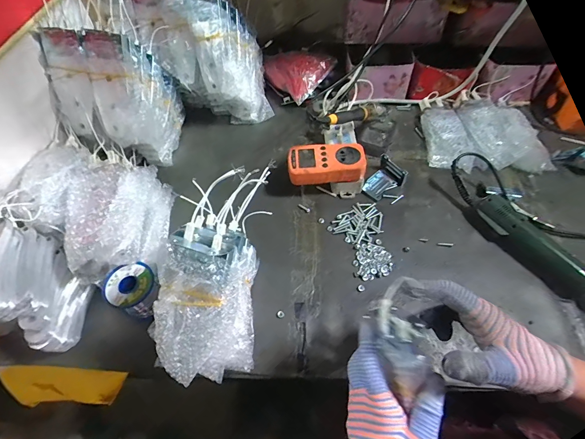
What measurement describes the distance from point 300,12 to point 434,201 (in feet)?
1.975

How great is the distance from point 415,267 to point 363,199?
14.4 cm

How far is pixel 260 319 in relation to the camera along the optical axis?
1.478ft

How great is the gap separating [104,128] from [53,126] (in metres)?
0.076

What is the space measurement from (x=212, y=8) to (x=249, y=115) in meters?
0.195

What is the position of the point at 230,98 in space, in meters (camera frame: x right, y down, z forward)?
(-0.120, -0.235, 0.617)

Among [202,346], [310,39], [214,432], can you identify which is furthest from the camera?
[214,432]

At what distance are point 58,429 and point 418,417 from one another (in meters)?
1.199

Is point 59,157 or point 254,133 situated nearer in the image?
point 59,157

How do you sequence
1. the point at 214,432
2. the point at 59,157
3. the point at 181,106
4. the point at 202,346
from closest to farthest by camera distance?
the point at 202,346, the point at 59,157, the point at 181,106, the point at 214,432

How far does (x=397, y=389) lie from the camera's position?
0.303 m

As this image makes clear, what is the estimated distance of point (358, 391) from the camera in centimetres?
31.8

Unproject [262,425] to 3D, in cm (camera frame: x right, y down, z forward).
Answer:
(-9.5, 66.5, 102.6)

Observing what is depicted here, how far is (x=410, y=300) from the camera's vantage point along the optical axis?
0.324m

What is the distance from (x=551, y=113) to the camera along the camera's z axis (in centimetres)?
66.6

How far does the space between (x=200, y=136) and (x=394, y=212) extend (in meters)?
0.440

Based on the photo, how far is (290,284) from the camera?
0.482 m

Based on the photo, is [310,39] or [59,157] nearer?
[59,157]

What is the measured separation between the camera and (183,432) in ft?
3.272

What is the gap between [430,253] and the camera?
0.506m

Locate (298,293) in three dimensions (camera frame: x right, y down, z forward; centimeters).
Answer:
(1.0, 11.0, 47.4)

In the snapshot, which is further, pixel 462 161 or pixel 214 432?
pixel 214 432

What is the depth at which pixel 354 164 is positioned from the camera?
521mm
